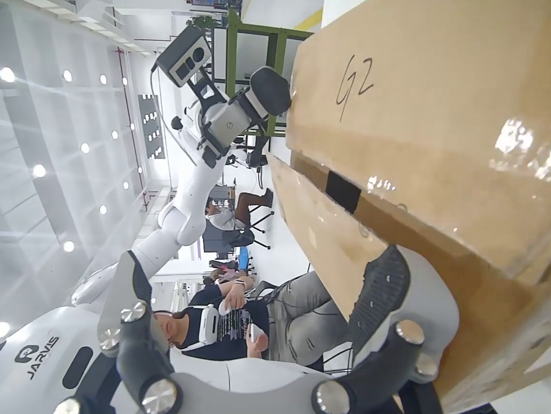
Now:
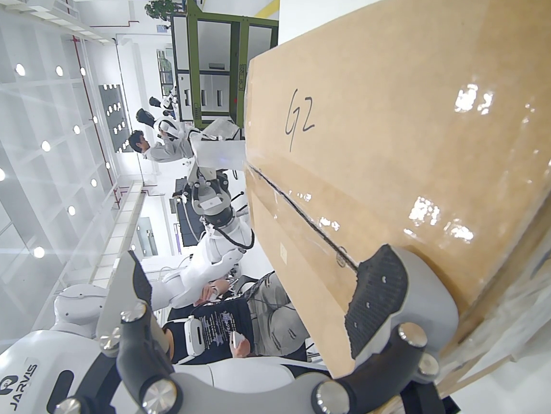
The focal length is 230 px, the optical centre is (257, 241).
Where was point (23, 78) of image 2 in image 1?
[69, 84]
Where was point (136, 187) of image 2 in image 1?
[164, 192]
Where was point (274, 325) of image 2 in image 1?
[292, 333]
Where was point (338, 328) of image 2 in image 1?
hidden
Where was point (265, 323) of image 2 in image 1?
[283, 330]
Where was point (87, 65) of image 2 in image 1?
[129, 75]
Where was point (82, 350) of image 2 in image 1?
hidden
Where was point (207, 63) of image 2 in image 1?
[243, 74]
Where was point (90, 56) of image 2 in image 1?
[132, 67]
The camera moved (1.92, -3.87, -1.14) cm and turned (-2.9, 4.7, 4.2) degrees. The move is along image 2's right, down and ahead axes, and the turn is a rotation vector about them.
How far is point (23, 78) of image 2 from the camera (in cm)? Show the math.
Same point in image 1: (69, 84)
Lens distortion: too large to triangulate
Depth ≈ 386.3 cm
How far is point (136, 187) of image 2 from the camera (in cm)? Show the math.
Same point in image 1: (164, 192)
Lens distortion: small
With the camera's turn undone = (164, 192) rotated by (2.9, -4.7, -4.2) degrees = (136, 186)
Shift in y = 186 − 187 = -1 px, too small to triangulate
Depth ≈ 621.2 cm
